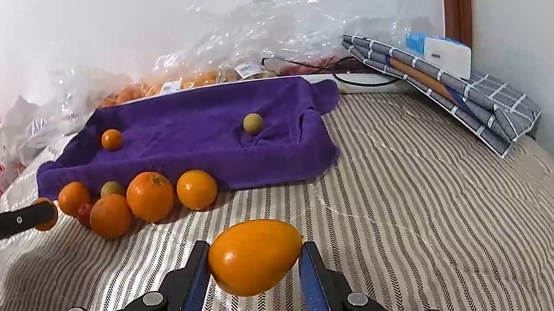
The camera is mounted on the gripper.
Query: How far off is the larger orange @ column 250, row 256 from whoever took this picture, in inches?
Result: Roughly 4 inches.
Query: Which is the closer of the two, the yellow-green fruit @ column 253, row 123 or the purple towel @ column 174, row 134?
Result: Going with the yellow-green fruit.
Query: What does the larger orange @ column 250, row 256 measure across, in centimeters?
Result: roughly 4 centimeters
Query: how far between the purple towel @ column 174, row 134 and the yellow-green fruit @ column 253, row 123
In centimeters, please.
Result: I'd say 12 centimeters.
